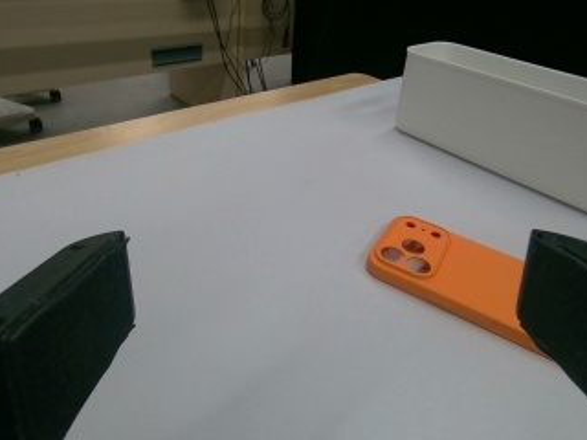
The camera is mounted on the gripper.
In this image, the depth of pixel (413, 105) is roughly 46.1 cm.
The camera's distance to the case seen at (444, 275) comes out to 27.3 cm.
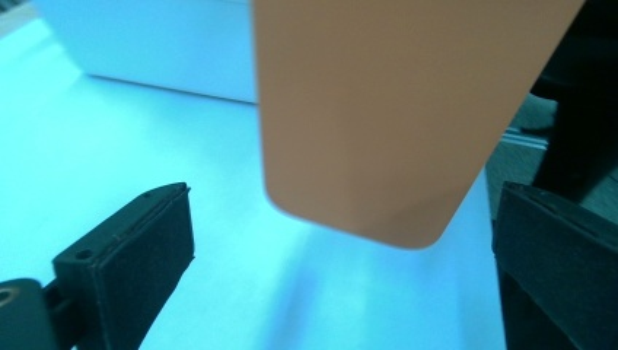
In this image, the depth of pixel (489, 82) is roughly 7.9 cm.
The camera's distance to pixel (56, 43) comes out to 33.9 cm.
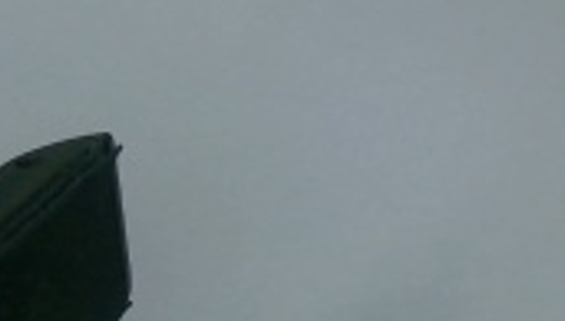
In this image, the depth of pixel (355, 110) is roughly 26.4 cm.
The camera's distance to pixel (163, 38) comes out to 29.5 cm.
